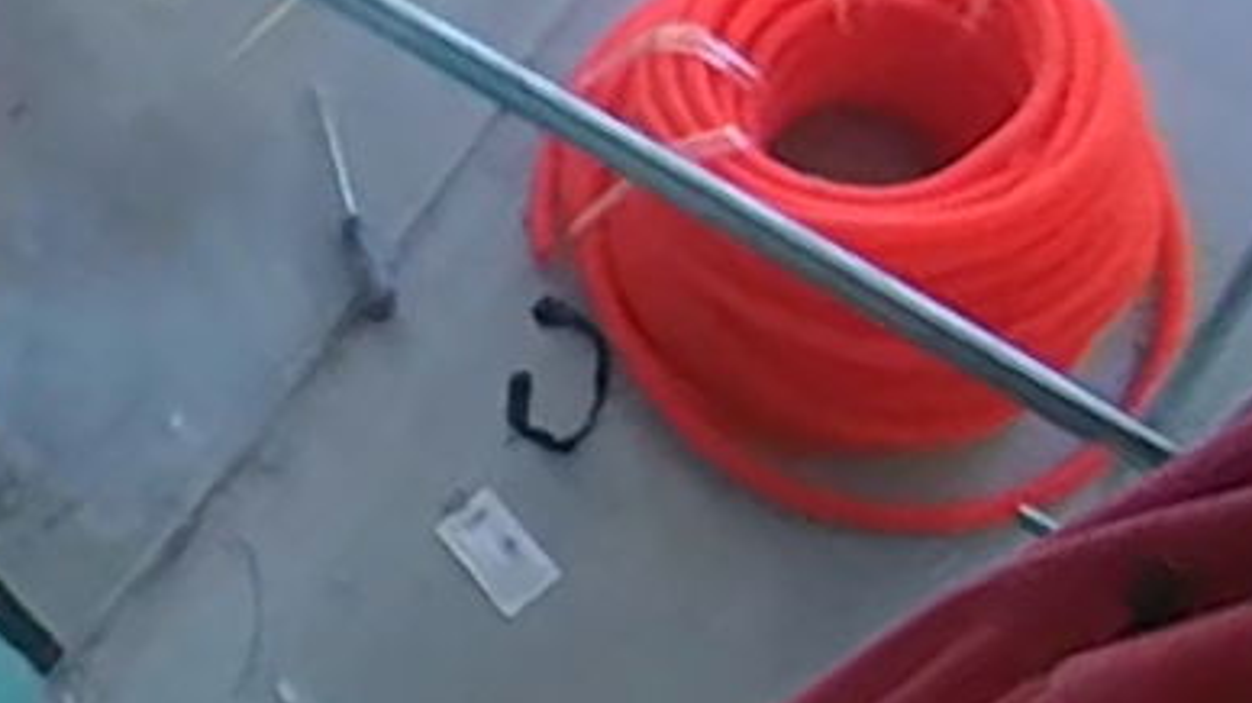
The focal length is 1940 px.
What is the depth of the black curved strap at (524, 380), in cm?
162.3
